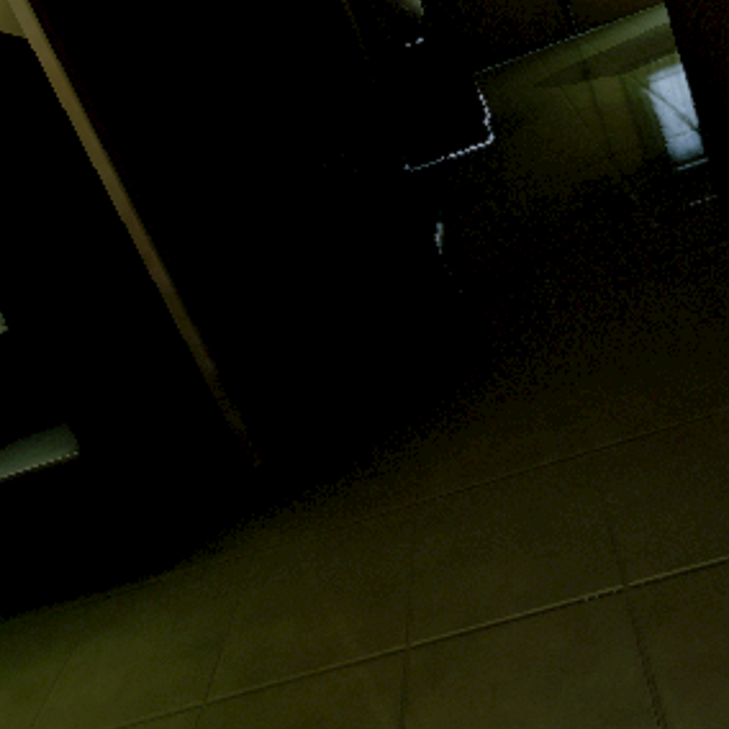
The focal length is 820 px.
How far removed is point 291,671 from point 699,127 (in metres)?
3.47

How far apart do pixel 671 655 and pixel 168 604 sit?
55.7 inches

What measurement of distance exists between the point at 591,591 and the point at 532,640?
17 centimetres

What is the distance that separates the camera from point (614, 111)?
510 cm

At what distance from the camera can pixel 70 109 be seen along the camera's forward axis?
2217mm

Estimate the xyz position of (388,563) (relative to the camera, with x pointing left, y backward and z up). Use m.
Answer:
(-0.08, -2.23, -0.49)

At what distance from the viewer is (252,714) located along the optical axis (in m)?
2.00

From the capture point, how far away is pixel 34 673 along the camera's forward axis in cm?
248

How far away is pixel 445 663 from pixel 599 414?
86 centimetres

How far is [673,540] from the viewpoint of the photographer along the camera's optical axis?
186cm

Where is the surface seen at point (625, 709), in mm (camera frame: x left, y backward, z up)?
(-486, -1590, -612)

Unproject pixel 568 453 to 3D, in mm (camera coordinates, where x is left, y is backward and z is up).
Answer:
(-571, -2285, -226)

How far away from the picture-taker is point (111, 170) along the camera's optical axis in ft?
7.52

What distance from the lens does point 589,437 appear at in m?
2.30

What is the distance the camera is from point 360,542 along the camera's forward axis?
2.35 m

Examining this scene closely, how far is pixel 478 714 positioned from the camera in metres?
1.73
